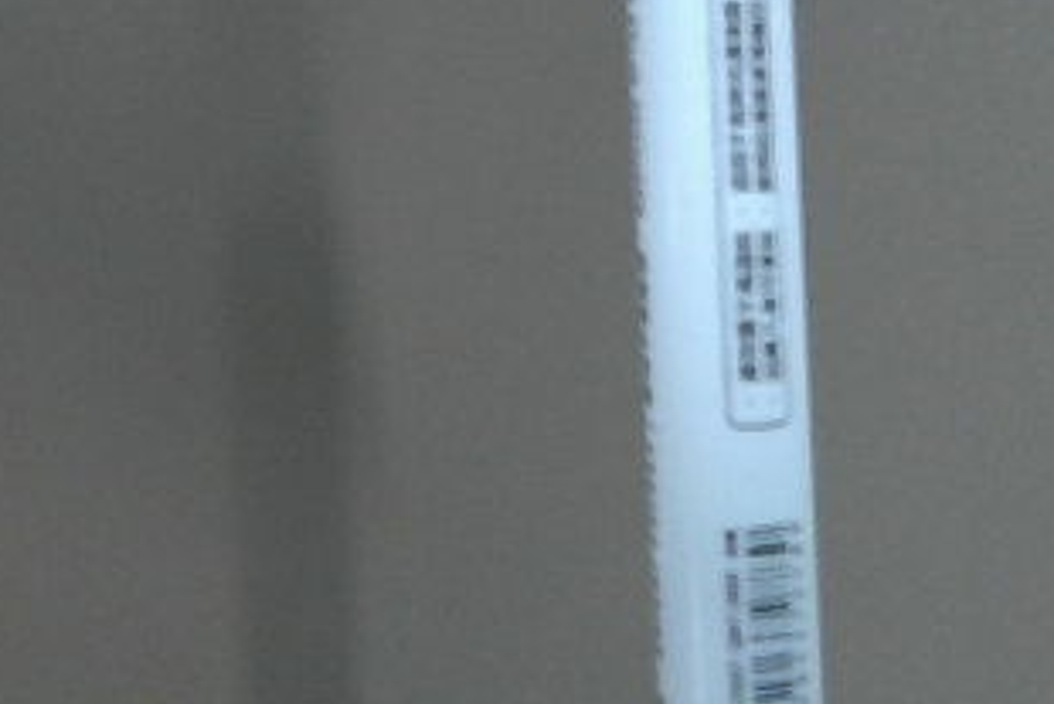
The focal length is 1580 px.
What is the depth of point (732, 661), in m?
0.134
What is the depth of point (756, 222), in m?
0.133
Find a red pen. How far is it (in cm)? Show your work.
Location: (715, 229)
Opposite edges: (646, 316), (805, 309)
Size in the image = √((805 − 646)² + (316 − 309)²) = 159 px
Real size ≈ 1.4 cm
Depth = focal length × real size ÷ size in the image = 1580 × 1.4 ÷ 159 = 13.9 cm
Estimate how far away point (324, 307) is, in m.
0.243
